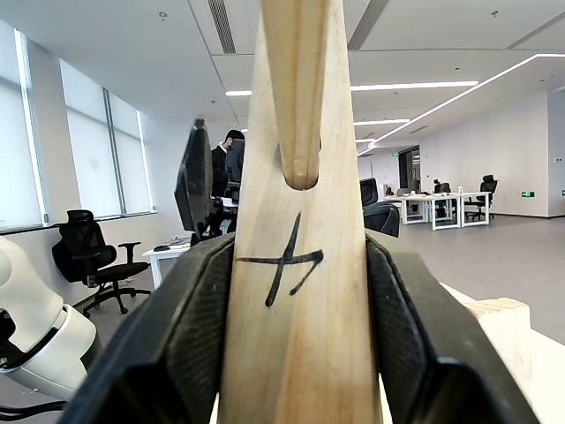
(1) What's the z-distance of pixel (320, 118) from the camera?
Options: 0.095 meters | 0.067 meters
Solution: 0.067 meters
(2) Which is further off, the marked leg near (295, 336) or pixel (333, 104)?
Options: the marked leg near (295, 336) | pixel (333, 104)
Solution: pixel (333, 104)
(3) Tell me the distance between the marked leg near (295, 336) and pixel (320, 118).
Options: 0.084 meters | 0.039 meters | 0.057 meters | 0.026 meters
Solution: 0.057 meters
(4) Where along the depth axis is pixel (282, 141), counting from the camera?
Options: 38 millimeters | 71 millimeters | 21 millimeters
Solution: 71 millimeters
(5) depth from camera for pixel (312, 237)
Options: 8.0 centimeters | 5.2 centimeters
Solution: 8.0 centimeters
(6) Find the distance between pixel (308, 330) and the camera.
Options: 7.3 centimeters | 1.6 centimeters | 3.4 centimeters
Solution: 7.3 centimeters
